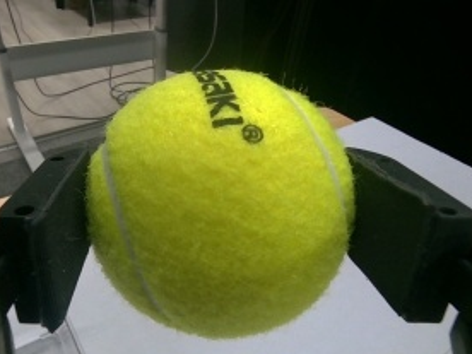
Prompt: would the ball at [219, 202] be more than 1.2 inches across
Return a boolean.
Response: True

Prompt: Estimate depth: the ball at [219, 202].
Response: Roughly 79 millimeters.

